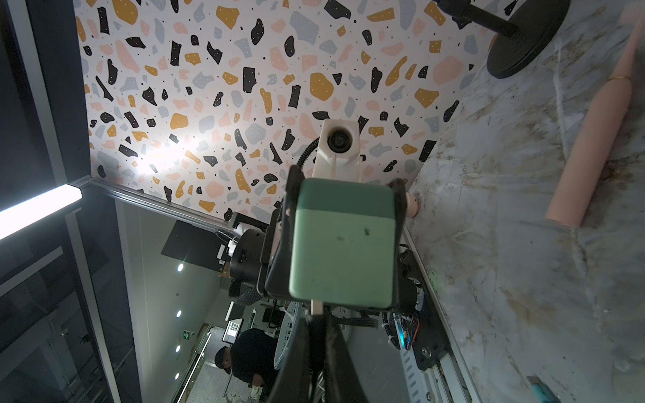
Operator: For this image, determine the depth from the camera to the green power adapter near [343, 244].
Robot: About 8.8 cm
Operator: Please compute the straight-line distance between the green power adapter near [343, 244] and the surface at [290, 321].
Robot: About 85.5 cm
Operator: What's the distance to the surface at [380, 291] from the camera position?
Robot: About 8.6 cm
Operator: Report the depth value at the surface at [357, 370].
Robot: About 54.9 cm
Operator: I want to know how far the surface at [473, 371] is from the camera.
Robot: About 27.5 cm
